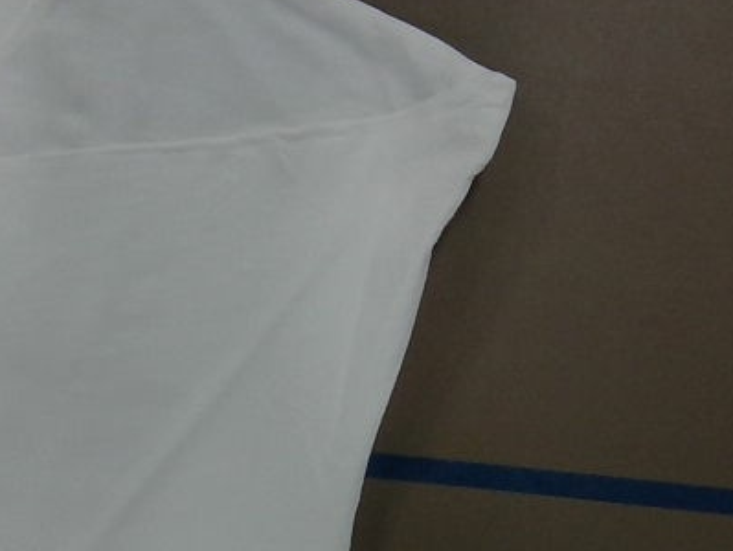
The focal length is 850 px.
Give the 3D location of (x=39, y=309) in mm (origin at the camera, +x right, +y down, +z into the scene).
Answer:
(-122, 13, 328)

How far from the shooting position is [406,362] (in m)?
0.324

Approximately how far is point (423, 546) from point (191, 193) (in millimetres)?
161

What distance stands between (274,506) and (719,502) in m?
0.170

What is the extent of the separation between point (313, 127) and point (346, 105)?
0.015 m

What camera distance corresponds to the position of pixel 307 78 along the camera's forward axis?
330 millimetres

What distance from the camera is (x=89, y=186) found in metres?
0.331

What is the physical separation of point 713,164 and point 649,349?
0.076 metres

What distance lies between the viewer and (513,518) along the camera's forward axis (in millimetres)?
318

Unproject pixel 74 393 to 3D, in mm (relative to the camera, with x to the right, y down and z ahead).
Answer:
(-109, 45, 324)

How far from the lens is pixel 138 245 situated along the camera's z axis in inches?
12.92

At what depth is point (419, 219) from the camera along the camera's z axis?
12.33 inches

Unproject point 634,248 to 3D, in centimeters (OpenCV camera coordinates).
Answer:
(10.3, -1.0, 32.2)

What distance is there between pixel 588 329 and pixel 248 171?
0.143 meters

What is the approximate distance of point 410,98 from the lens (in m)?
0.325

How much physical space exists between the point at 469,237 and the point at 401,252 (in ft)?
0.097

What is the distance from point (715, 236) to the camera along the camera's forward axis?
0.320m

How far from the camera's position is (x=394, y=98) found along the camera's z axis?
32.7 centimetres
